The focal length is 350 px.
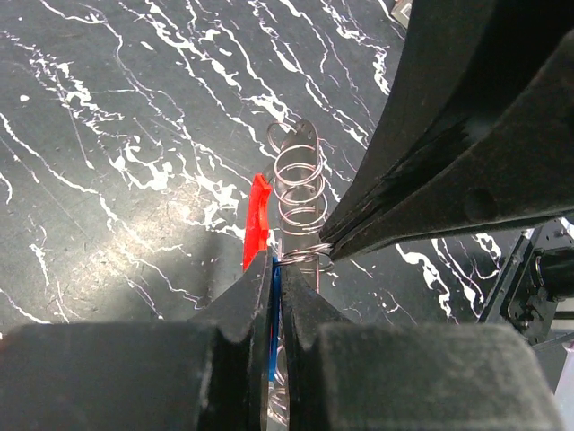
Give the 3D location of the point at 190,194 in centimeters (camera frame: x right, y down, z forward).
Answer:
(-7.0, -1.8, 27.4)

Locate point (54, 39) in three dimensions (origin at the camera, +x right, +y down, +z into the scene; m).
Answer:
(-0.168, -0.133, 0.258)

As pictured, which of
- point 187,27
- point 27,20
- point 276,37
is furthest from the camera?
point 276,37

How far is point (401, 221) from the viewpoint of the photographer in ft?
0.337

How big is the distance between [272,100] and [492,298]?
1.081 feet

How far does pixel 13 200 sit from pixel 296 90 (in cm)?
25.3

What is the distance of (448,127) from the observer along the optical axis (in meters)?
0.082

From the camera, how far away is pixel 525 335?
1.303 feet

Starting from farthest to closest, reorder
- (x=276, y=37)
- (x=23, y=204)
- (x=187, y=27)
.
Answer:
(x=276, y=37)
(x=187, y=27)
(x=23, y=204)

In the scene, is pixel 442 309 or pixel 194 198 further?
pixel 442 309

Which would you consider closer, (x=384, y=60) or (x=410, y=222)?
(x=410, y=222)

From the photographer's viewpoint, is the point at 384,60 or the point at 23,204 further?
the point at 384,60

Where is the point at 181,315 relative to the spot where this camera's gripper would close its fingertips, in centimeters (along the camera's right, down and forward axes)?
(-6.8, 5.0, 9.9)

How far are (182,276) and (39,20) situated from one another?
216 millimetres

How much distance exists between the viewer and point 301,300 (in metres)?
0.093

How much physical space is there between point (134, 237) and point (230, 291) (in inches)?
6.78

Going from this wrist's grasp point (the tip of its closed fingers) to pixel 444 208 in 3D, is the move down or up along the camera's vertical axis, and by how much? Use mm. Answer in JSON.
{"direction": "up", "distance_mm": 21}

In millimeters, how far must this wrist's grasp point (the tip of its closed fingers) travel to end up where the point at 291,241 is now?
11

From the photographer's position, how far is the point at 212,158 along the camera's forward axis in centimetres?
28.9

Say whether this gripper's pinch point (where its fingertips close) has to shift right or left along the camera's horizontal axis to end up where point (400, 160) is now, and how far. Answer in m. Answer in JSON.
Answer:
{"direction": "right", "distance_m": 0.034}

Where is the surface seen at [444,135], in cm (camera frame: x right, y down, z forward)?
(4.0, -2.0, 8.5)

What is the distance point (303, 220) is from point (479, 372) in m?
0.125

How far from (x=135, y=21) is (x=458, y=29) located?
0.303m

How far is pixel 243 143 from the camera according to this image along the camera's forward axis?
1.004ft

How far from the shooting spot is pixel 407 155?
0.302 feet

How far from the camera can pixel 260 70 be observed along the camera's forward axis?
13.19 inches

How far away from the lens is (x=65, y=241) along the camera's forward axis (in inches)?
8.98
